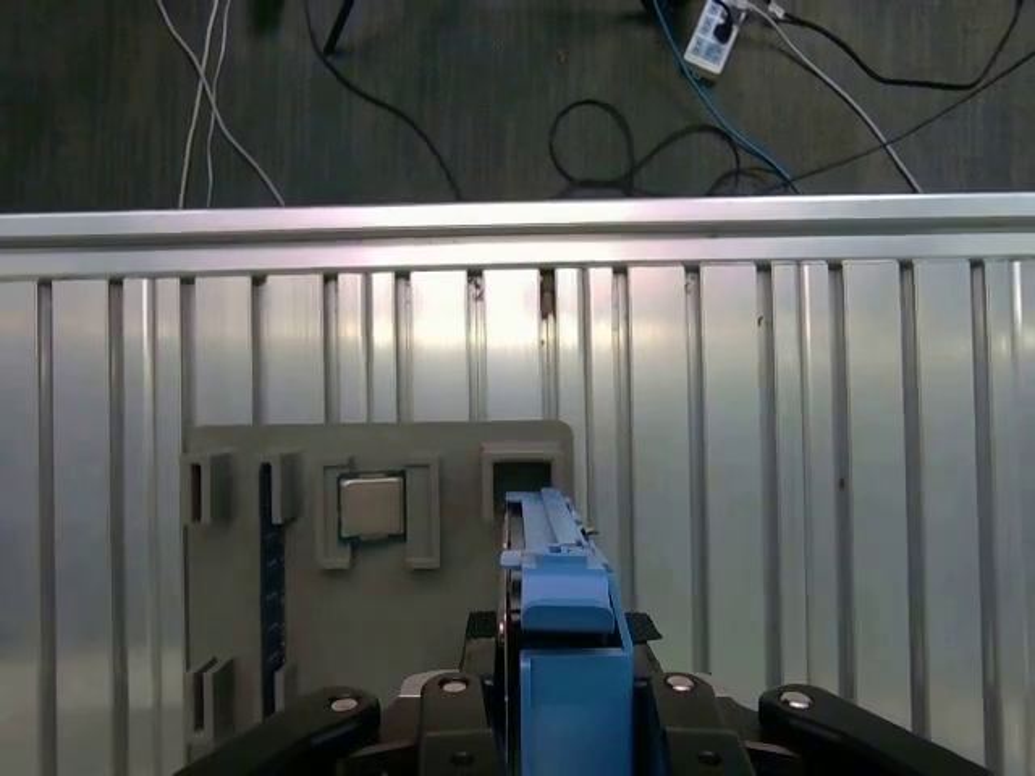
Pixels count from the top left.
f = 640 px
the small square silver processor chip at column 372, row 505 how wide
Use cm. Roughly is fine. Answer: That'd be about 3 centimeters.
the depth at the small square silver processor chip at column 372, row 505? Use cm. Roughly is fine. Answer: Around 33 centimeters.
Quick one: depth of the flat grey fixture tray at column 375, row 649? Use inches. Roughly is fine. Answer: About 13 inches.
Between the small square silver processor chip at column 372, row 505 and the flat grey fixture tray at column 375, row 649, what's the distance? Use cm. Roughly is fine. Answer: 8 centimeters
